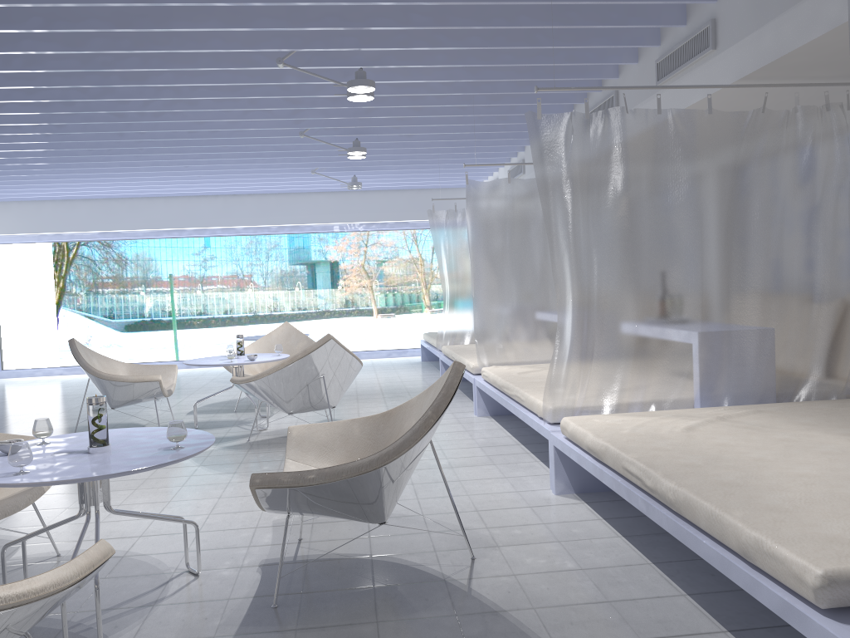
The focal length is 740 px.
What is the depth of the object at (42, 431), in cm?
266.2
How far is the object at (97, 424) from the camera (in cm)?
248.9
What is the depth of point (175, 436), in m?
2.453
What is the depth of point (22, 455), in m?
2.181
